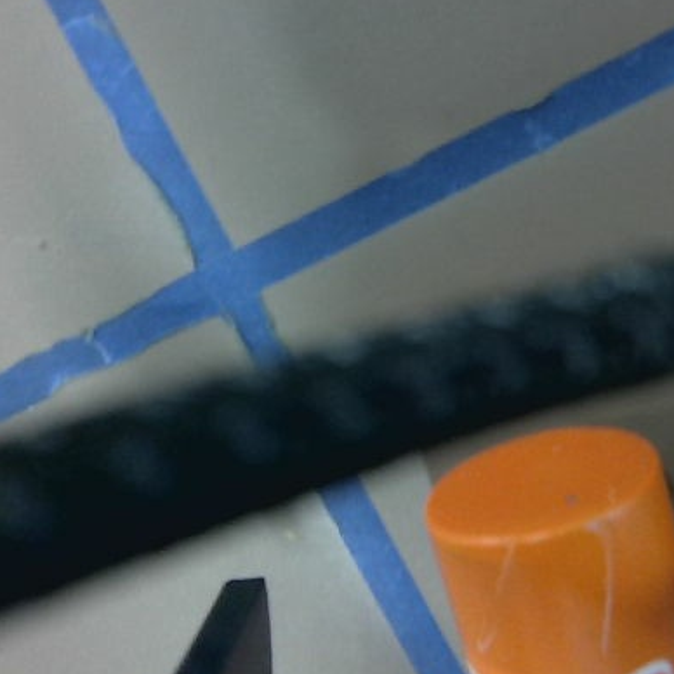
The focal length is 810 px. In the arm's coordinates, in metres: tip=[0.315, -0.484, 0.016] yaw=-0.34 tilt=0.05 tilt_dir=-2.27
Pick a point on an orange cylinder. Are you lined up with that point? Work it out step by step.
Orange cylinder: pixel (555, 535)
Going straight down, the gripper lands at: (508, 592)
Offset right in the image ≈ 0.007 m
Offset up in the image ≈ 0.023 m
Image right, in the arm's axes = (cos(yaw), sin(yaw)) = (cos(-0.34), sin(-0.34)) = (0.943, -0.333)
Image up, in the arm's axes = (-sin(yaw), cos(yaw)) = (0.333, 0.943)
Move = offset right * image right + offset up * image up = 0.007 * (0.943, -0.333) + 0.023 * (0.333, 0.943) = (0.014, 0.019) m
Target = tip + move = (0.315, -0.484) + (0.014, 0.019) = (0.329, -0.465) m
Length of the move = sqrt(0.014^2 + 0.019^2) = 0.024 m
Lined up (within 0.02 m)? 0.024 >= 0.02, so no
